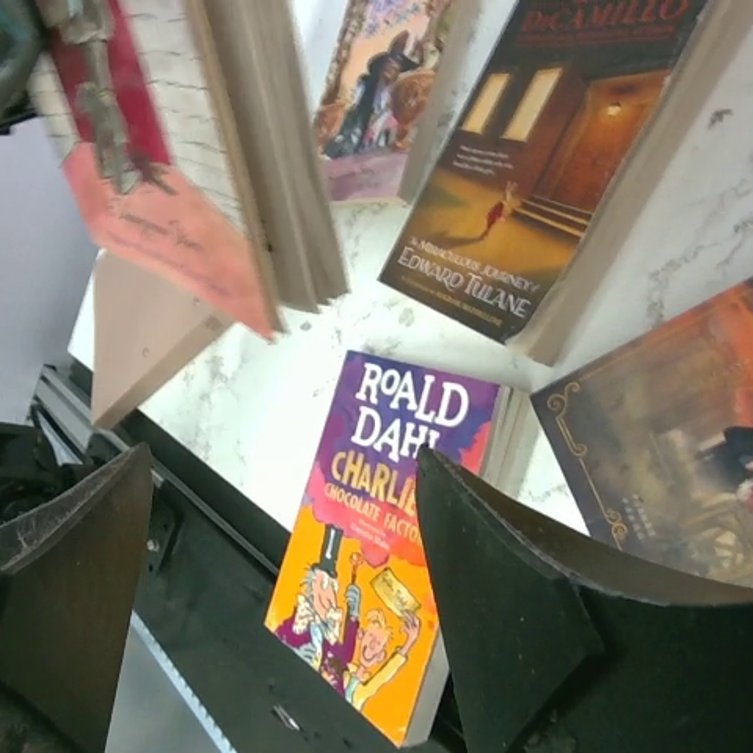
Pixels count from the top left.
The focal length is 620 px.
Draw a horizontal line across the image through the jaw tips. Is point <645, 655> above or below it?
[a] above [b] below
[b] below
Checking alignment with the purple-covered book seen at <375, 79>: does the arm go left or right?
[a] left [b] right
[b] right
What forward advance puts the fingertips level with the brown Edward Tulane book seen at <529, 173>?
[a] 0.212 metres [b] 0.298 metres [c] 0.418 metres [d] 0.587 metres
[a] 0.212 metres
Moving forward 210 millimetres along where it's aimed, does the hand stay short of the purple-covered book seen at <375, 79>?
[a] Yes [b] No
[a] Yes
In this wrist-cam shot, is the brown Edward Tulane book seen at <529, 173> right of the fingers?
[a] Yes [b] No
[a] Yes
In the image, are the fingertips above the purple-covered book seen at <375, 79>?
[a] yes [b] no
[b] no
